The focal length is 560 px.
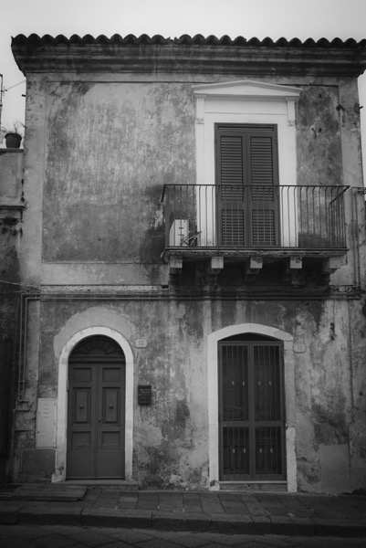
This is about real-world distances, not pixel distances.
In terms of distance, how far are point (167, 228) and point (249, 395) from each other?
11.2ft

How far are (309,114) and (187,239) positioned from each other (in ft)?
11.8

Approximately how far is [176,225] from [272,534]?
212 inches

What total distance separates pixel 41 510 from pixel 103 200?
18.1 feet

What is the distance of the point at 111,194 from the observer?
35.5ft

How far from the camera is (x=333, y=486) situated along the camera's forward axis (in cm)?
1012

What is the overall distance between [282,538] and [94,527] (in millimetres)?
2771

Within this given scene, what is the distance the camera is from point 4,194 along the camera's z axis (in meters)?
10.8

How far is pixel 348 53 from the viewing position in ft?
36.6

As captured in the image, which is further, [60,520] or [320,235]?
[320,235]

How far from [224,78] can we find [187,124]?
1.24m

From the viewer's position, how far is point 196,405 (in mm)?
10320

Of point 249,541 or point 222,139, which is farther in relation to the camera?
point 222,139

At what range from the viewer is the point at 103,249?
1066cm

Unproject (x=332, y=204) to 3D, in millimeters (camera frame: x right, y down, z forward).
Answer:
(2882, -1344, 10844)

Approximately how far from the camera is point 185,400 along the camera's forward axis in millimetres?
10328

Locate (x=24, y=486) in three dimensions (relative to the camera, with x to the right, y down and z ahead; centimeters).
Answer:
(-273, 365, 969)

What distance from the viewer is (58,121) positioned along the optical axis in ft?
36.0

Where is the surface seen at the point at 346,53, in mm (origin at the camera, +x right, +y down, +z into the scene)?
(3232, -4361, 11141)

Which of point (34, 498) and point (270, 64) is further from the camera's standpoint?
point (270, 64)

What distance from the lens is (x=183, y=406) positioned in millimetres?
10312
